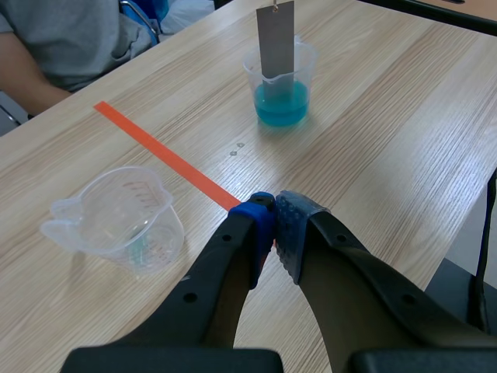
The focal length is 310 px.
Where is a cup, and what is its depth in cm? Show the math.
Pixel: (282, 96)
Edges: (251, 89), (312, 80)
Size in pixels = sqrt((312 - 251)^2 + (89 - 80)^2) = 62 px
Actual size: about 7.9 cm
Distance = focal length * actual size / size in pixels = 310 * 7.9 / 62 = 39.5 cm
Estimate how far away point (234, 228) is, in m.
0.082
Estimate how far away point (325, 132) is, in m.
0.426
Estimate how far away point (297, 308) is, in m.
0.297
